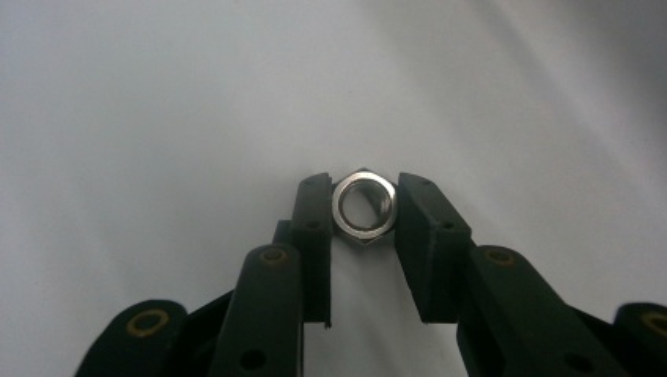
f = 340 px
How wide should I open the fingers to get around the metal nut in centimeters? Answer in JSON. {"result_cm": 1.8}
